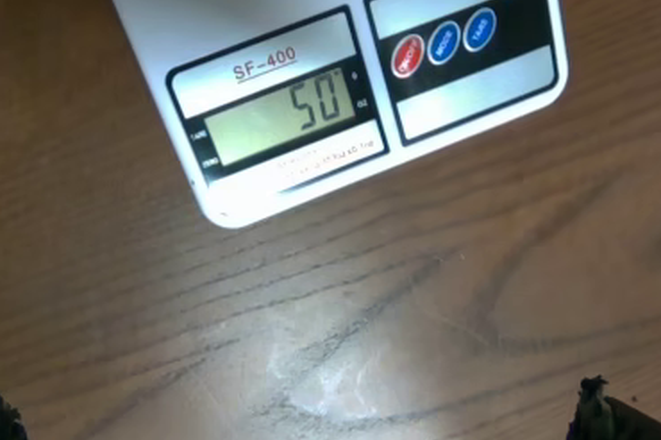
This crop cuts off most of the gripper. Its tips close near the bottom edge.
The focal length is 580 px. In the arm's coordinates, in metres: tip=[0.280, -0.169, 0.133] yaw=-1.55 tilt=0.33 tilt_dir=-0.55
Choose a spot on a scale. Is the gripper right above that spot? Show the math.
Scale: pixel (336, 63)
Going straight down, the gripper lands at: (231, 248)
Error right in the picture ≈ 0.036 m
Error up in the picture ≈ 0.070 m
Picture right, in the arm's axes = (cos(yaw), sin(yaw)) = (cos(-1.55), sin(-1.55)) = (0.021, -1.000)
Picture up, in the arm's axes = (-sin(yaw), cos(yaw)) = (1.000, 0.021)
Move = error right * picture right + error up * picture up = 0.036 * (0.021, -1.000) + 0.070 * (1.000, 0.021) = (0.071, -0.035) m
Target = tip + move = (0.280, -0.169) + (0.071, -0.035) = (0.351, -0.204) m
Length of the move = sqrt(0.071^2 + (-0.035)^2) = 0.079 m
Lined up (within 0.02 m)? 0.079 >= 0.02, so no
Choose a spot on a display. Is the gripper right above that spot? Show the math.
Display: pixel (297, 110)
Going straight down, the gripper lands at: (231, 248)
Error right in the picture ≈ 0.023 m
Error up in the picture ≈ 0.055 m
Picture right, in the arm's axes = (cos(yaw), sin(yaw)) = (cos(-1.55), sin(-1.55)) = (0.021, -1.000)
Picture up, in the arm's axes = (-sin(yaw), cos(yaw)) = (1.000, 0.021)
Move = error right * picture right + error up * picture up = 0.023 * (0.021, -1.000) + 0.055 * (1.000, 0.021) = (0.055, -0.022) m
Target = tip + move = (0.280, -0.169) + (0.055, -0.022) = (0.335, -0.191) m
Length of the move = sqrt(0.055^2 + (-0.022)^2) = 0.059 m
Lined up (within 0.02 m)? 0.059 >= 0.02, so no
